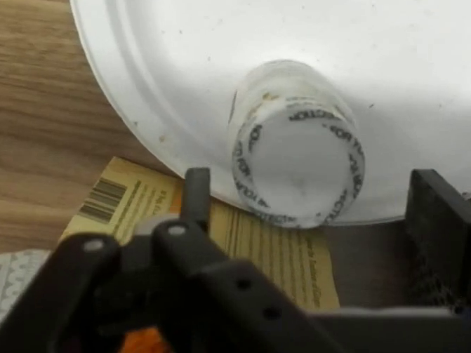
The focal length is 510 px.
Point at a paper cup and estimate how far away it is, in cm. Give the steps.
Pixel: (297, 155)
Edge pixels: (231, 161), (355, 126)
Size in the image = sqrt((355 - 231)^2 + (161 - 126)^2) = 129 px
Real size: about 3.8 cm
Depth = focal length * real size / size in the image = 510 * 3.8 / 129 = 15.0 cm
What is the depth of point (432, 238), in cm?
14.9
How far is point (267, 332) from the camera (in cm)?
8.2
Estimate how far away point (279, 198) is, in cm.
15.7
